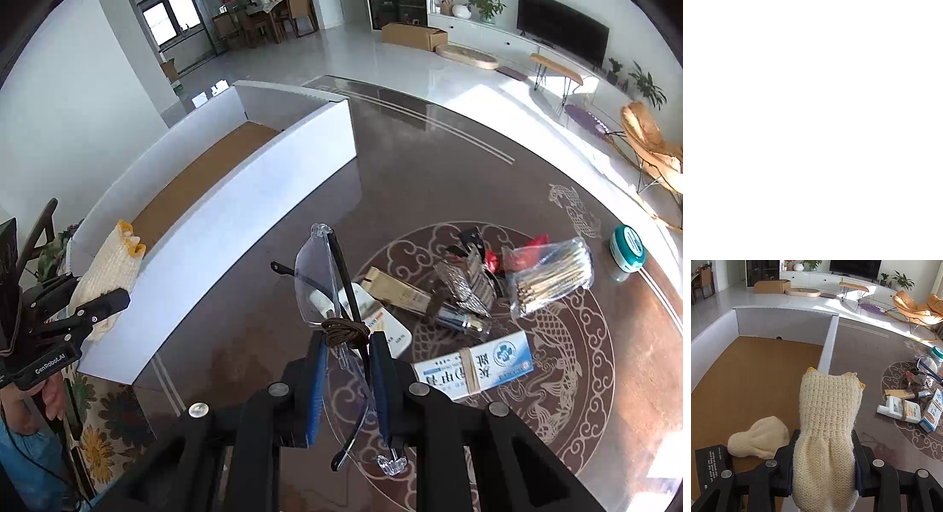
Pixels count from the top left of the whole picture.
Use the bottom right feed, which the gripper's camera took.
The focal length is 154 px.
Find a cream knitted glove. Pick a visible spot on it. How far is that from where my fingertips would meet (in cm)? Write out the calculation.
Where the fingertips would meet: pixel (824, 434), depth: about 13.1 cm
Cream knitted glove: pixel (827, 422), depth: about 10.2 cm
Forward = object depth - fingertip depth = 10.2 - 13.1 = -2.9 cm
Right of the fingertips: about 0.2 cm
Down from the fingertips: about -1.7 cm
Total distance = sqrt(forward^2 + right^2 + down^2) = sqrt((-2.9)^2 + 0.2^2 + (-1.7)^2) = 3.4 cm
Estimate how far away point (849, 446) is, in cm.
9.4
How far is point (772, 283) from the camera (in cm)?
224.1
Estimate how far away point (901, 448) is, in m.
0.26
